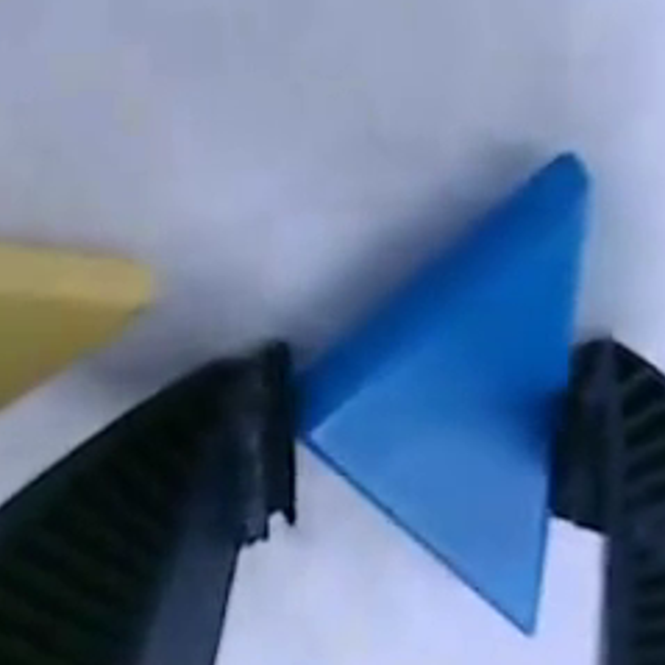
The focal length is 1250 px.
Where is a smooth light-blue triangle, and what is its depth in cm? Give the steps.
Pixel: (477, 332)
Edge pixels: (311, 365), (559, 396)
Apparent size = √((559 - 311)² + (396 - 365)²) = 250 px
Physical size ≈ 2.3 cm
Depth = focal length · physical size / apparent size = 1250 · 2.3 / 250 = 11.5 cm
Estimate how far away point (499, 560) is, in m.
0.12
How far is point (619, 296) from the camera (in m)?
0.12
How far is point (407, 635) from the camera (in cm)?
12.9
